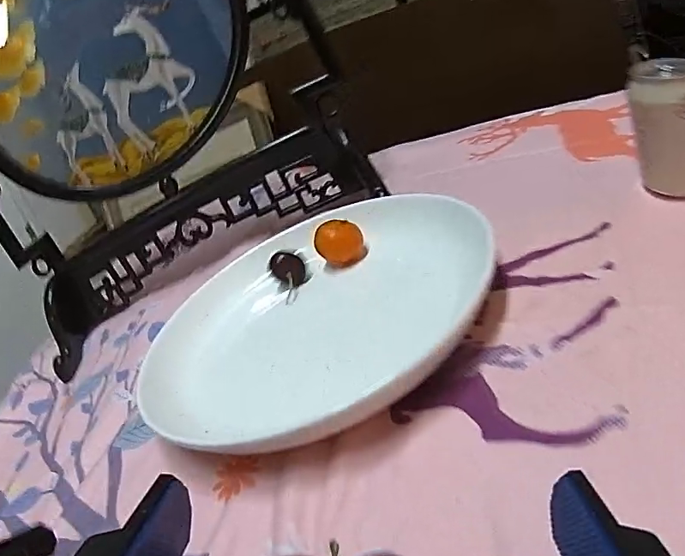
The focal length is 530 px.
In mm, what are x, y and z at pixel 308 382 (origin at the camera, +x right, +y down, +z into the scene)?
(-21, 62, 308)

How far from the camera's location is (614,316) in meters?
0.250

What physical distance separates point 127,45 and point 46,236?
0.223 metres

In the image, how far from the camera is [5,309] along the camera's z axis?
123.1 cm

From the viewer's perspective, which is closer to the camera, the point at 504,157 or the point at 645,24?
the point at 504,157

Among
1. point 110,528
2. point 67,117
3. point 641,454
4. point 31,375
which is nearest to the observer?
point 641,454

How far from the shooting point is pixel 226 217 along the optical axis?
53.1 cm

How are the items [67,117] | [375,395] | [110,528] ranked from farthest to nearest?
[67,117]
[110,528]
[375,395]

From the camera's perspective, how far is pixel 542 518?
18.0 cm

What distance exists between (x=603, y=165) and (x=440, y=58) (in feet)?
2.520

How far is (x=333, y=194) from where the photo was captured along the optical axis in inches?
21.01

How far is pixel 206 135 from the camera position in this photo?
1.614 ft

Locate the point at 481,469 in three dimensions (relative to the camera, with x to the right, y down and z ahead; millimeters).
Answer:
(60, 83, 213)

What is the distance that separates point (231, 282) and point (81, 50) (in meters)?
0.278

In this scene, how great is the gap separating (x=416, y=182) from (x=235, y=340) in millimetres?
238

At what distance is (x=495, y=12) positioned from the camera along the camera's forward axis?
966mm

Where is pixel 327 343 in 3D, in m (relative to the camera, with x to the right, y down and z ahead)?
(-0.009, 0.042, 0.334)

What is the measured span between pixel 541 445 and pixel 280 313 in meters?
0.234

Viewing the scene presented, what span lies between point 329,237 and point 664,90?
0.873ft

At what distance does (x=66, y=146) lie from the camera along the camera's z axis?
468mm

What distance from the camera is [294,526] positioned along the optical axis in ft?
0.744

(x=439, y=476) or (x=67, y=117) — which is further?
(x=67, y=117)

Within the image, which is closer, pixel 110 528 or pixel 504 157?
pixel 110 528
